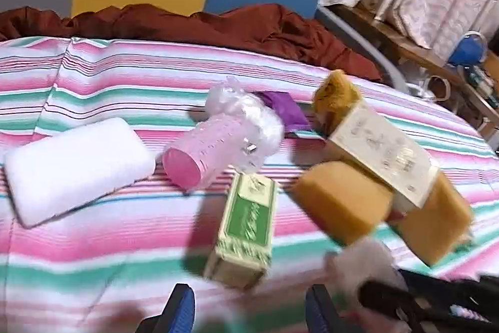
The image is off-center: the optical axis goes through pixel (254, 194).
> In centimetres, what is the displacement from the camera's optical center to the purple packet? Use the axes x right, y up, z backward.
(3.1, 9.7, -27.3)
